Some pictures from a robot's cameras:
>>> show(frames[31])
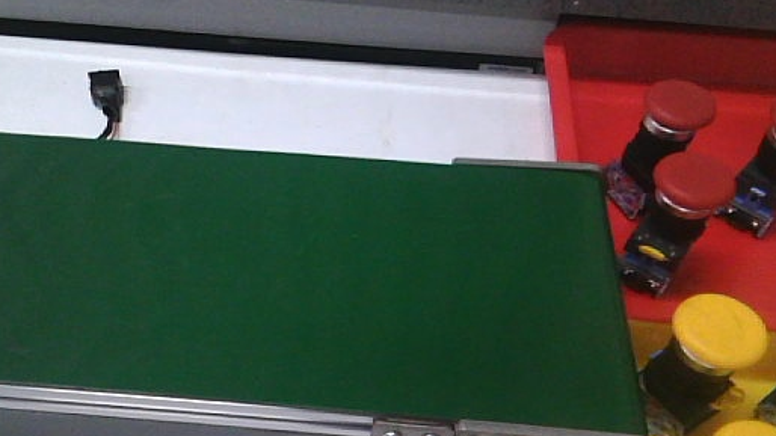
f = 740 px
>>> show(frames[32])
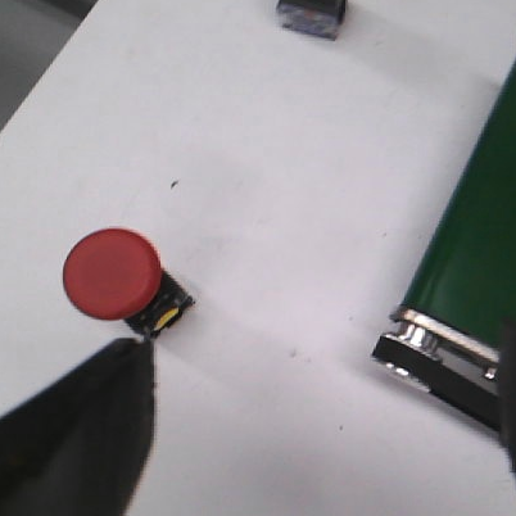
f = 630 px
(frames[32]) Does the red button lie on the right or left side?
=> Left
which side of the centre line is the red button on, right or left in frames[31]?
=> Right
